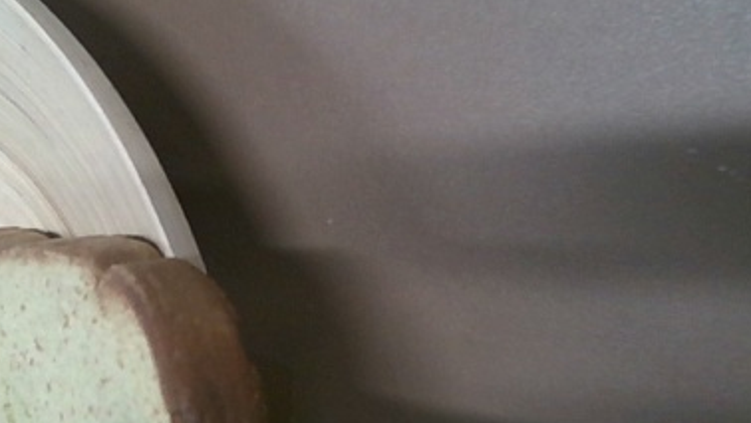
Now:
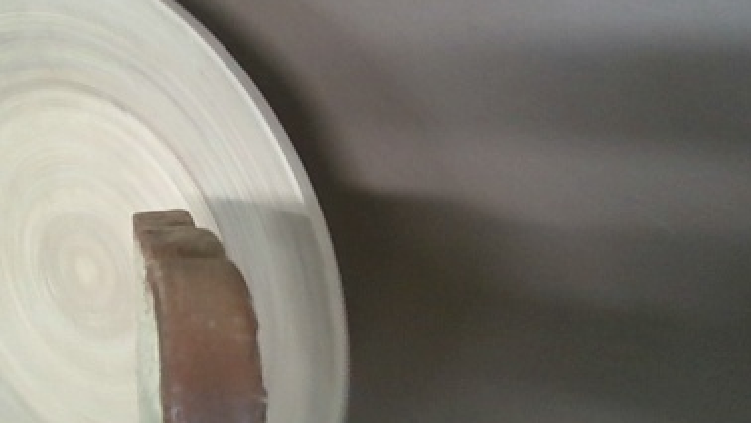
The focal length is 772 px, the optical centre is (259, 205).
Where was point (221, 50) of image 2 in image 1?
[38, 4]
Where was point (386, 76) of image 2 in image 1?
[285, 22]
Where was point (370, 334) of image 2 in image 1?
[318, 414]
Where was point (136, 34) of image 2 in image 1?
out of view
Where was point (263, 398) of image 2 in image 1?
moved
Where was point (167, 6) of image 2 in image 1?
out of view
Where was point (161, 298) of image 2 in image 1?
moved
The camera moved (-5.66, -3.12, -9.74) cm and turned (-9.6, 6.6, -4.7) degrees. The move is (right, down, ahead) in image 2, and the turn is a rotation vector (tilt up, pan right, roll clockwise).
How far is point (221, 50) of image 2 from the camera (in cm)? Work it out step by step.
In image 1: (38, 4)
Lens distortion: small
With the camera's turn undone = (38, 4) rotated by (9.6, -6.6, 4.7) degrees = (-55, -178)
Parallax in x = -55 - 221 = -276 px
Pixels from centre = -55 - 259 = -314 px
Depth = (focal length * move right - pixels from centre * move ahead) / parallax = (772 * (-5.66) - (-314) * (-9.74)) / (-276) = (-4369.52 - 3058.36) / (-276) = -7427.88 / (-276) = 26.9 cm
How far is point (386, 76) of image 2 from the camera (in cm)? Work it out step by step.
In image 1: (285, 22)
Lens distortion: small
With the camera's turn undone = (285, 22) rotated by (9.6, -6.6, 4.7) degrees = (216, -123)
Parallax in y = -123 - 76 = -199 px
Pixels from centre = -123 - 205 = -328 px
Depth = (focal length * move down - pixels from centre * move ahead) / parallax = (772 * (-3.12) - (-328) * (-9.74)) / (-199) = (-2408.64 - 3194.72) / (-199) = -5603.36 / (-199) = 28.2 cm
